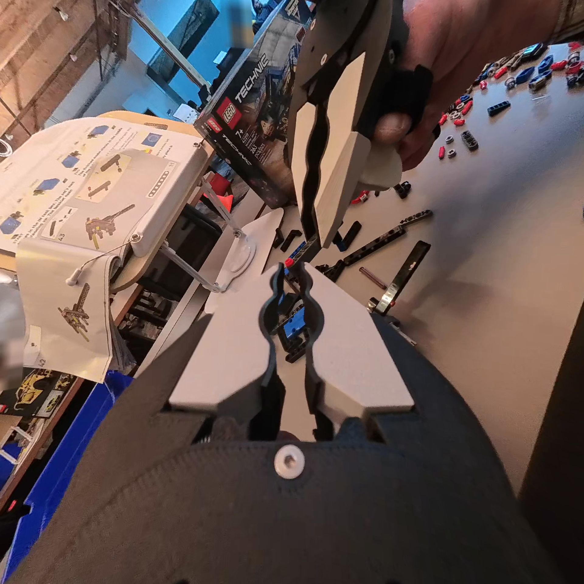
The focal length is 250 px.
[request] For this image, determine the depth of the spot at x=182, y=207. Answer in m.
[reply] Maybe 0.374 metres.
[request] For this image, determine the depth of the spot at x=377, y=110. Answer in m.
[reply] Maybe 0.132 metres.
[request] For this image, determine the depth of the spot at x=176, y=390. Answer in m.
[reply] Maybe 0.067 metres.
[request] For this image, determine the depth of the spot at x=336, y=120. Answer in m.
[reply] Maybe 0.142 metres.
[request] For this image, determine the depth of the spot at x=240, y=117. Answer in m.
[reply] Maybe 0.365 metres.
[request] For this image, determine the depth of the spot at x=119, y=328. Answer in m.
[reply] Maybe 1.763 metres.
